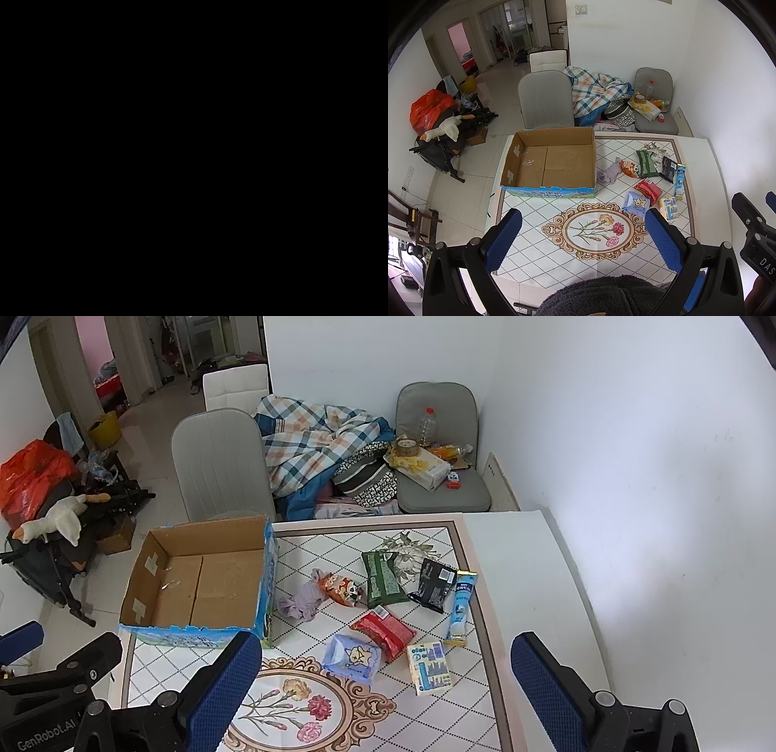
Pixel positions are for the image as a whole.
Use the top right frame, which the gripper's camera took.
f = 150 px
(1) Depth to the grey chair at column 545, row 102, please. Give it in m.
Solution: Depth: 0.957 metres.
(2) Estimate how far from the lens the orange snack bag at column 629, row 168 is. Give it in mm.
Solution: Depth: 574 millimetres.
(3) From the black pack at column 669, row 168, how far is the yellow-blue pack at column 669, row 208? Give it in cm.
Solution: Around 18.3 centimetres, point to point.
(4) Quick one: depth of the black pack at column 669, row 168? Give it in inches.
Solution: Somewhere near 22.8 inches.
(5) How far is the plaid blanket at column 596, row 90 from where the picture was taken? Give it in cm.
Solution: The depth is 109.3 centimetres.
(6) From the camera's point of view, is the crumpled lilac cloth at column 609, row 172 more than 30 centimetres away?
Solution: yep
